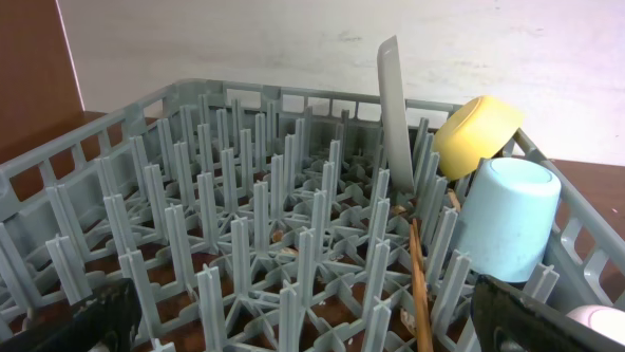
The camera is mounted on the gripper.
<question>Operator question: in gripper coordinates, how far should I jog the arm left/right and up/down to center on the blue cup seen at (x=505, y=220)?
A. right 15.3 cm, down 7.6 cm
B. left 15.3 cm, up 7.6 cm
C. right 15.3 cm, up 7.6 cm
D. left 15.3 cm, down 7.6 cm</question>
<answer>A</answer>
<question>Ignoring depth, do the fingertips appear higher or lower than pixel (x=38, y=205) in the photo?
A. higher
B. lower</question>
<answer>B</answer>
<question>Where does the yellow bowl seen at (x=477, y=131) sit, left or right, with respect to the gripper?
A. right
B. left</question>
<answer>A</answer>
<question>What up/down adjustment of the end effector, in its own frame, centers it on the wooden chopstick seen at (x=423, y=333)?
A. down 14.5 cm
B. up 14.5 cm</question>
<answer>A</answer>
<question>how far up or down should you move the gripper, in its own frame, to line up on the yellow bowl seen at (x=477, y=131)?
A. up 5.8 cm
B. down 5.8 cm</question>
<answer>B</answer>
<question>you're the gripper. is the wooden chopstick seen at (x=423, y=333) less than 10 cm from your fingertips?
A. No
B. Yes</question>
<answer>A</answer>
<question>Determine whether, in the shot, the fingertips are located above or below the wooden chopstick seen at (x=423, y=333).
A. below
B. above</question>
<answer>B</answer>
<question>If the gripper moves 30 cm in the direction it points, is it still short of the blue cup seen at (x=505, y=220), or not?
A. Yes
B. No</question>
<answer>B</answer>
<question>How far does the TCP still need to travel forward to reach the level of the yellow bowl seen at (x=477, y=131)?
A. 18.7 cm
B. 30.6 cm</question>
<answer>B</answer>
